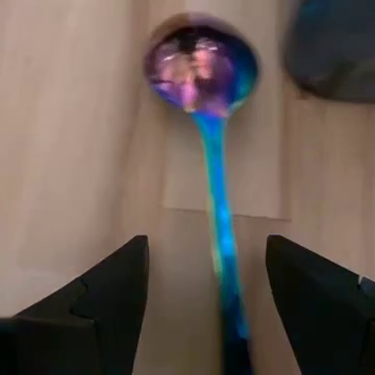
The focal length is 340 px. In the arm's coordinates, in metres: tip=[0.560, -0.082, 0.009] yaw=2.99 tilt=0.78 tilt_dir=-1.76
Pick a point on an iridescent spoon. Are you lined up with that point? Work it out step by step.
Iridescent spoon: pixel (208, 157)
Where the gripper would land, going straight down: (212, 249)
Error right in the picture ≈ 0.000 m
Error up in the picture ≈ 0.034 m
Picture right, in the arm's axes = (cos(yaw), sin(yaw)) = (cos(2.99), sin(2.99)) = (-0.989, 0.151)
Picture up, in the arm's axes = (-sin(yaw), cos(yaw)) = (-0.151, -0.989)
Move = error right * picture right + error up * picture up = 0.000 * (-0.989, 0.151) + 0.034 * (-0.151, -0.989) = (-0.005, -0.034) m
New position = tip + move = (0.560, -0.082) + (-0.005, -0.034) = (0.555, -0.116) m
Length of the move = sqrt((-0.005)^2 + (-0.034)^2) = 0.034 m
Lined up (within 0.02 m)? 0.034 >= 0.02, so no
